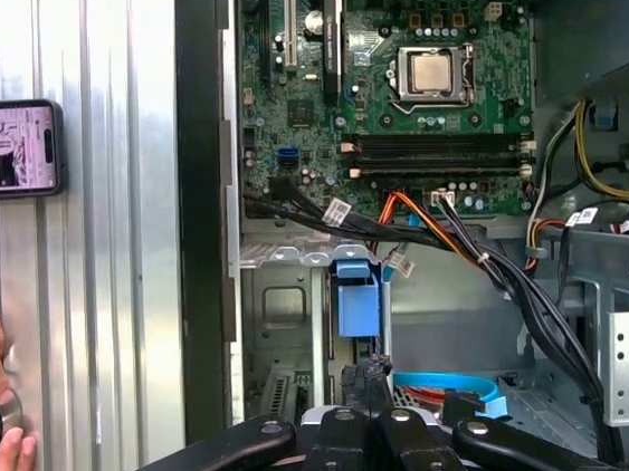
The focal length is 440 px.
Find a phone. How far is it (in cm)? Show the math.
Position in the image: (20, 131)
Edges: (22, 101), (22, 195)
Size in the image = 195 - 101 = 94 px
Physical size ~ 7.8 cm
Depth = focal length * physical size / size in the image = 440 * 7.8 / 94 = 36.5 cm
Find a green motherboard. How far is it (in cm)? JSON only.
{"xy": [386, 69], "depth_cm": 36.9}
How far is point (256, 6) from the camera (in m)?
0.36
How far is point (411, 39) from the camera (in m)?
0.37
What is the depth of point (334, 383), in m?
0.23
